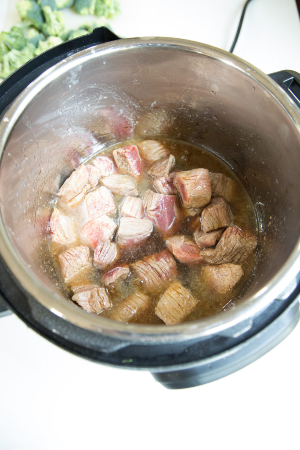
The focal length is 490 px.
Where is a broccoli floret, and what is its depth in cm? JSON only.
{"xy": [52, 22], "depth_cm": 59.5}
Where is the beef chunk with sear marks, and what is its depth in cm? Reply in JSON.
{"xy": [231, 247], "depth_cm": 50.5}
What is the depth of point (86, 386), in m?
0.49
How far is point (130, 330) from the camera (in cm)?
35.5
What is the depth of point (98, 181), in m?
0.56
